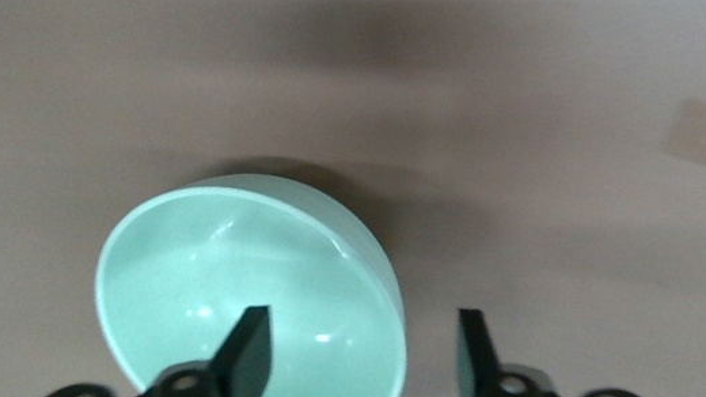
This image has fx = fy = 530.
From the viewpoint of this photo, the green bowl seen at (317, 283) is 10.0in away.
Relative to the end effector, the green bowl seen at (317, 283) falls on the left.
